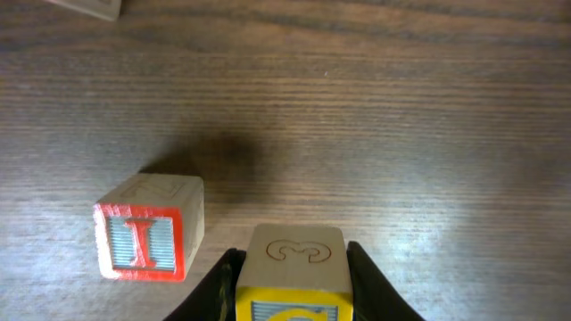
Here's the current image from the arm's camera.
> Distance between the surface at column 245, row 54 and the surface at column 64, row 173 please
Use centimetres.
9.5
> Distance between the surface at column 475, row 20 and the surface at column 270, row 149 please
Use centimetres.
9.4
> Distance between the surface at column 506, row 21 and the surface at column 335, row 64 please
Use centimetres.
6.7
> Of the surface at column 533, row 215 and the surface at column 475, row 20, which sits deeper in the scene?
surface at column 533, row 215
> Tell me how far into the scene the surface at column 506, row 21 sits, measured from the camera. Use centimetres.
11.0
